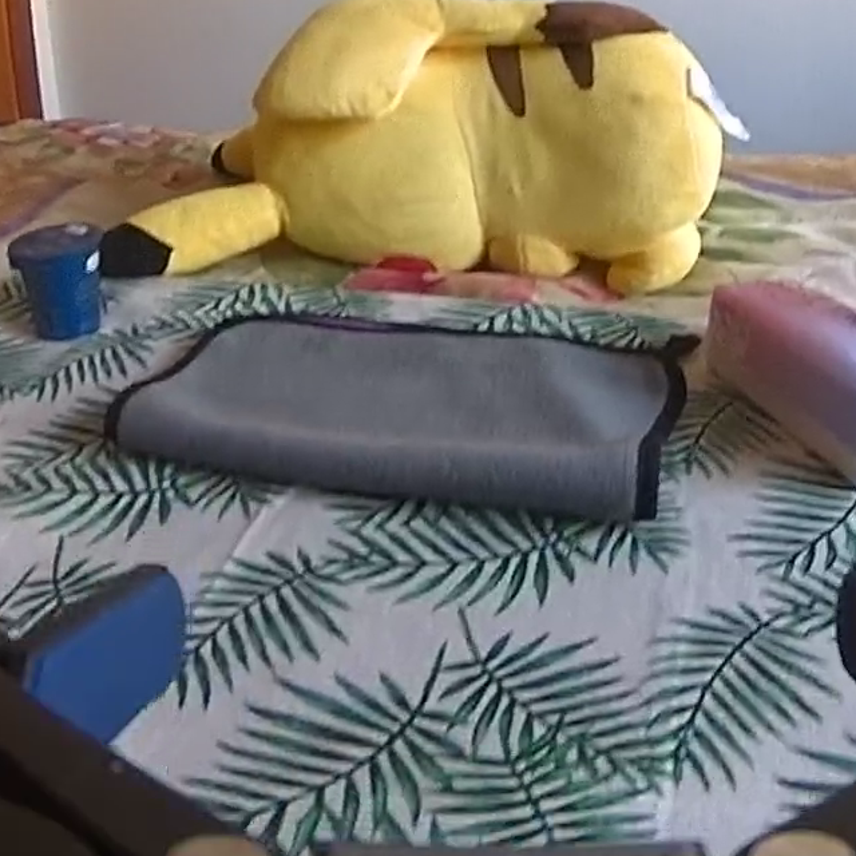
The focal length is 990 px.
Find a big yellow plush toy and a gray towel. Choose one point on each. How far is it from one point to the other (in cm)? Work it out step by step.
Big yellow plush toy: at (507, 134), depth ≈ 75.8 cm
Gray towel: at (395, 411), depth ≈ 53.5 cm
Difference in the image plane ≈ 20.7 cm
Depth difference = 75.8 − 53.5 = 22.3 cm
Distance = √(difference in the image plane² + depth difference²) = √(20.7² + 22.3²) = 30.4 cm
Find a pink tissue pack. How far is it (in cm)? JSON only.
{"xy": [833, 357], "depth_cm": 50.0}
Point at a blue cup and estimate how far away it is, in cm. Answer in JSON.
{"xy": [60, 261], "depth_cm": 60.7}
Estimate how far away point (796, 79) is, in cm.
167.1
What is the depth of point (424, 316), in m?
0.670
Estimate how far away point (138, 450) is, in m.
0.497
